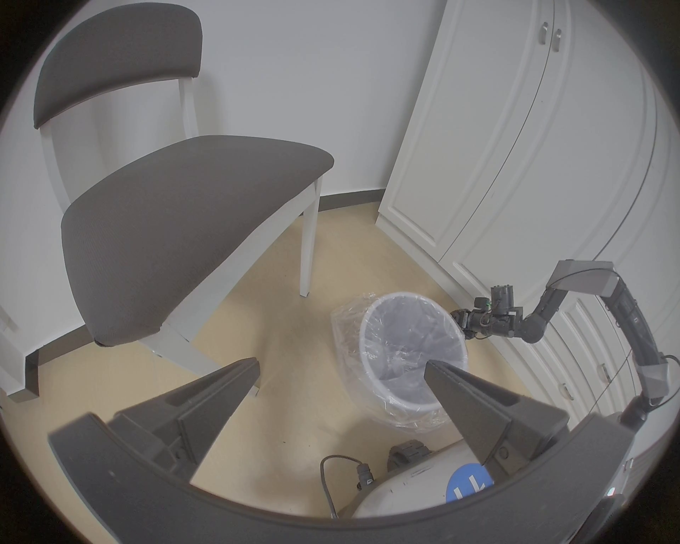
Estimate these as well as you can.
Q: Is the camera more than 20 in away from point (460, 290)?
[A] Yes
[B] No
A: A
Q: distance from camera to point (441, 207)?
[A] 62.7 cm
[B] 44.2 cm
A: A
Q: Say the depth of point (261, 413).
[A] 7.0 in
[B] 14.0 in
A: B
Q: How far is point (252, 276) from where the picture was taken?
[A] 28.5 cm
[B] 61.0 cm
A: B
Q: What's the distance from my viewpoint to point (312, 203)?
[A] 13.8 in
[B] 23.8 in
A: A
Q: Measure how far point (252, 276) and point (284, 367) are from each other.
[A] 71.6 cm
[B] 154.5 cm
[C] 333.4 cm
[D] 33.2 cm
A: D
